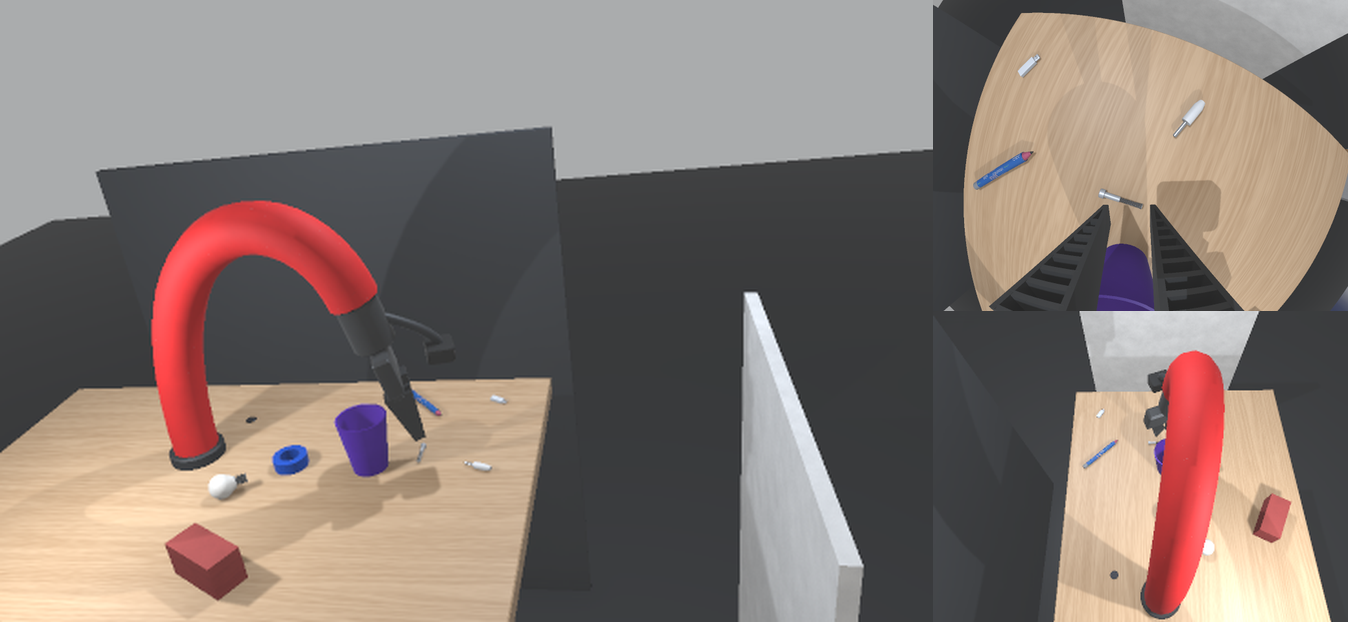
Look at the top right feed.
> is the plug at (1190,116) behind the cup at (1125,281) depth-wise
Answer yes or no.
Yes.
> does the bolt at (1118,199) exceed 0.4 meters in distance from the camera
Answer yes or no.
No.
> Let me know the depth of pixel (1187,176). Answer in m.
Estimated at 0.173 meters.
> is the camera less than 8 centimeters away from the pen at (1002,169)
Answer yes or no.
No.
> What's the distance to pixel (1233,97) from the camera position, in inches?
It's roughly 6.6 inches from the lens.
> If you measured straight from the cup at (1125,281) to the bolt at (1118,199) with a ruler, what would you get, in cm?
They're about 7.8 centimeters apart.
